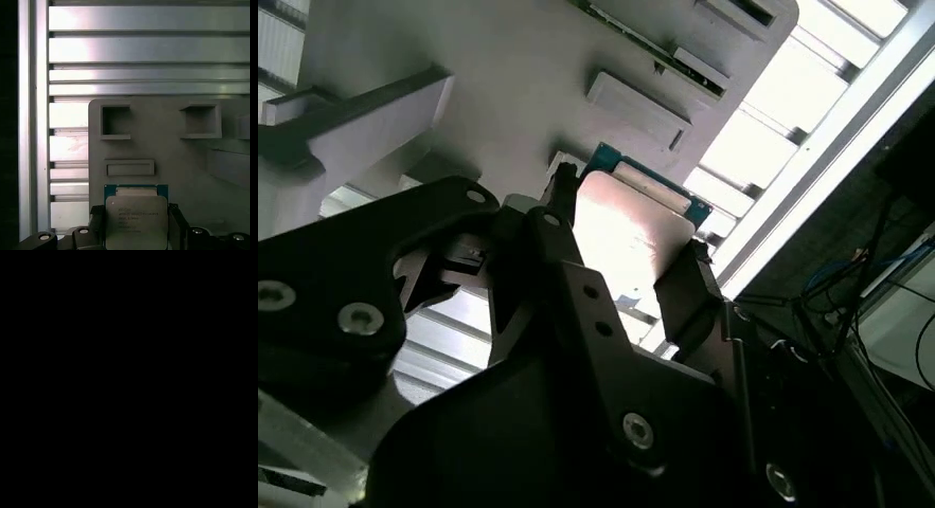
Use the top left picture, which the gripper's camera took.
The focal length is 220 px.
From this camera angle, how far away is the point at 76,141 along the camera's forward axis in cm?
26.2

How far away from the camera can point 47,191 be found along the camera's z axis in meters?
0.259

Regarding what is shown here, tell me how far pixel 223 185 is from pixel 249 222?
0.181 feet

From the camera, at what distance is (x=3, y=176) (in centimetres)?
106.6

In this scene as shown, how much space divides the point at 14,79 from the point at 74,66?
973mm

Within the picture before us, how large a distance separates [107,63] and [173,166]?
14.8 centimetres

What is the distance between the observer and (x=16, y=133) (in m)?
1.079

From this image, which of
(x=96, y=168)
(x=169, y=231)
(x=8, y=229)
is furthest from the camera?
(x=8, y=229)

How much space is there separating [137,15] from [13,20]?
1080 millimetres

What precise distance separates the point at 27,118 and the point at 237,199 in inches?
10.69

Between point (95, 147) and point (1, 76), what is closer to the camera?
point (95, 147)

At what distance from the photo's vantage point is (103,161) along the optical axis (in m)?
0.245

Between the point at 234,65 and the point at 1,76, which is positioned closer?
the point at 234,65

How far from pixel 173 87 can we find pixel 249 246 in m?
0.200

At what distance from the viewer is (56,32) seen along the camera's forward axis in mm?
269

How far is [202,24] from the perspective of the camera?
273 mm

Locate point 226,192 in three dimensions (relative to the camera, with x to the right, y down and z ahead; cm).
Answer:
(12.2, 8.1, 26.0)

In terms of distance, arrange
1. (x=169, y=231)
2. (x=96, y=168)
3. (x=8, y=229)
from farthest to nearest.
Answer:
(x=8, y=229), (x=96, y=168), (x=169, y=231)

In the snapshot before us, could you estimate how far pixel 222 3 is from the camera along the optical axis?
0.905ft

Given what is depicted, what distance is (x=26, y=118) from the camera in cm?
25.9

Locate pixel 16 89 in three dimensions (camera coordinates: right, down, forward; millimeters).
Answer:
(-549, -181, 1087)

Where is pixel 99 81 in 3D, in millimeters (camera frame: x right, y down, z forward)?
(-31, -53, 268)

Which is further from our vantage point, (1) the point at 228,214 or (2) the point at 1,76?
(2) the point at 1,76
